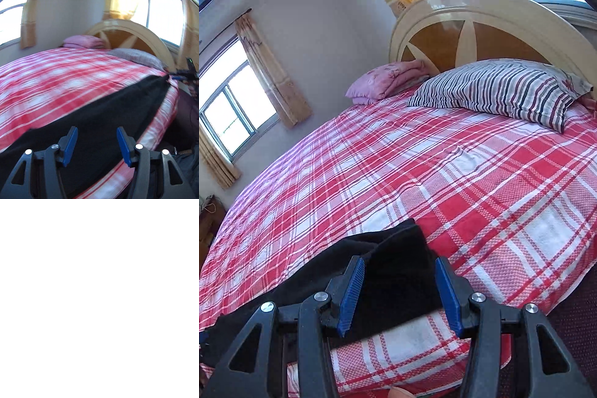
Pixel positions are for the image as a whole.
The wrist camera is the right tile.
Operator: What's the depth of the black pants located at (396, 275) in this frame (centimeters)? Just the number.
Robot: 15.4
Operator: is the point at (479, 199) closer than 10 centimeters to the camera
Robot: No.
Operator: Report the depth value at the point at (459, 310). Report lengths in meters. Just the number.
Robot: 0.067
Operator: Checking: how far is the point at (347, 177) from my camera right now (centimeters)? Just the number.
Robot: 47.8
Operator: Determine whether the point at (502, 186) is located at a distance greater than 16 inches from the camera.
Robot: No.
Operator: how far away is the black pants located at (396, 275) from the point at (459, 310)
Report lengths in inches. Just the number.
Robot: 3.7
